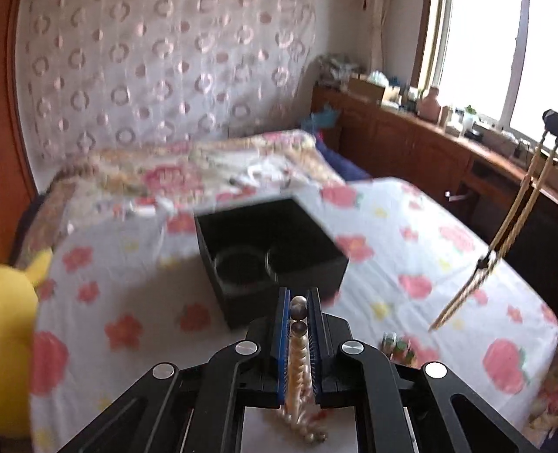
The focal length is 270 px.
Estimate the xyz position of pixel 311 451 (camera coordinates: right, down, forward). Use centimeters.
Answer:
(2.2, 17.5, 15.3)

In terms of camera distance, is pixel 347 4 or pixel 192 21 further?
pixel 347 4

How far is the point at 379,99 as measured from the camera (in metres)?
1.585

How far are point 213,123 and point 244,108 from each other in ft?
0.905

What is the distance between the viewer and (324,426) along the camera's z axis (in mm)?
171

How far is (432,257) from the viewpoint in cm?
34.7

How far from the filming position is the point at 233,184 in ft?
3.361

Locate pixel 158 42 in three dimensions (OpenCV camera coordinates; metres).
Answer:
(-0.868, -1.273, 1.408)

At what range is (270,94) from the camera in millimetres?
1990

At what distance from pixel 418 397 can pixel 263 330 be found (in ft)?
0.189

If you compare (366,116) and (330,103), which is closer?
(366,116)

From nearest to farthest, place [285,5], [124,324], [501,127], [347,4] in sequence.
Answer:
[124,324] < [501,127] < [285,5] < [347,4]

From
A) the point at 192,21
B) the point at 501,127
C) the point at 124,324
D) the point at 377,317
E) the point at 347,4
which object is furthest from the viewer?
the point at 347,4

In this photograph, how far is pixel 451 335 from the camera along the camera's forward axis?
24.0 centimetres

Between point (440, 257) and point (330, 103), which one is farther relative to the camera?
point (330, 103)

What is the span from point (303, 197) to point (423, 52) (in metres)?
1.902

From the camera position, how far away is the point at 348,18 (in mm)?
1784

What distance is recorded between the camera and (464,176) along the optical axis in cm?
113.9

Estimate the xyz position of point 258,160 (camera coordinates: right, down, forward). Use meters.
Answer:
(-0.098, -0.303, 1.217)

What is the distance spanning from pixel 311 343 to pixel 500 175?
150.1 centimetres

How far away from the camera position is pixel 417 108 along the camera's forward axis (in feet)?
5.095

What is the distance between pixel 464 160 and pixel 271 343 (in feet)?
4.778

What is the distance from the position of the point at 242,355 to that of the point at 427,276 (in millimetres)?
320
